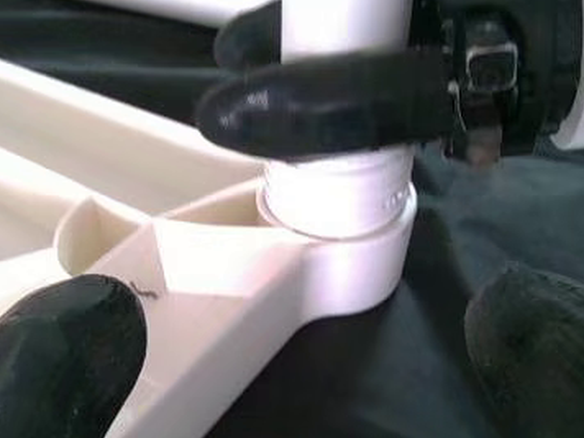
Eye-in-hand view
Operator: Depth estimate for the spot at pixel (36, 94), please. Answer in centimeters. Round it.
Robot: 30
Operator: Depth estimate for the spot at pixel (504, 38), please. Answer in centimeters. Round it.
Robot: 18
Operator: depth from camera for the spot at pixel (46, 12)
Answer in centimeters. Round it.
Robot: 41
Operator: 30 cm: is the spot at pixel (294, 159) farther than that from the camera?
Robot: Nope
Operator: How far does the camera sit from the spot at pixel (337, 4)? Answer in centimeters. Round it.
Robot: 18
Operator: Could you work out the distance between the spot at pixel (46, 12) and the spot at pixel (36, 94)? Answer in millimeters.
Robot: 134
